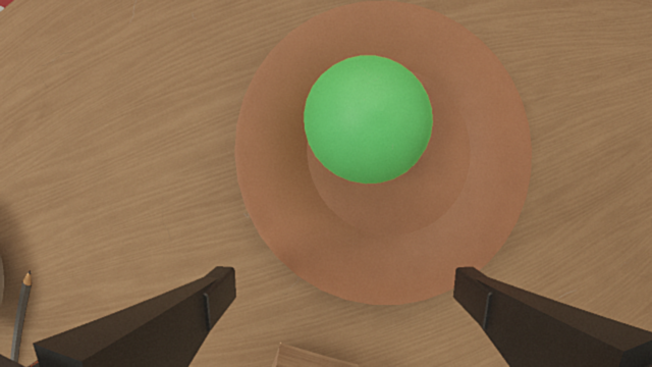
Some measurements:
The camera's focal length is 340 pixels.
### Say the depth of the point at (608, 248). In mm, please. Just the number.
191

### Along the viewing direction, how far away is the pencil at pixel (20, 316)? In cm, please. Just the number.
16.9

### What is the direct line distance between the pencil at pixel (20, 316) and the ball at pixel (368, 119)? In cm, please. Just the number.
28.2

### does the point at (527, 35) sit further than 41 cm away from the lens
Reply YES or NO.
NO

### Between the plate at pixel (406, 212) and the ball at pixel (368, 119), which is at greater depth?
plate

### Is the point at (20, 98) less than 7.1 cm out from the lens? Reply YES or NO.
NO

